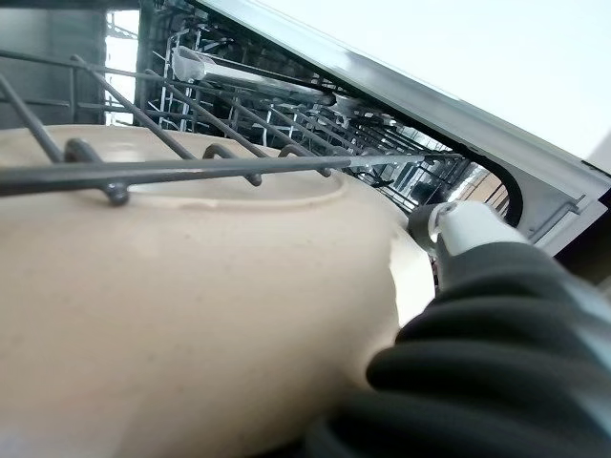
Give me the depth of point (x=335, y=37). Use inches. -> 7.4 inches
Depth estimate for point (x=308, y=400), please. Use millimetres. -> 60 millimetres
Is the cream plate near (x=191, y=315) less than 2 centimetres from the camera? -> no
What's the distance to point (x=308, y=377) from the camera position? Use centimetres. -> 6.1 centimetres
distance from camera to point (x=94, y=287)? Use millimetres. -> 53 millimetres
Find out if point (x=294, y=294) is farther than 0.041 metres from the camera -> yes
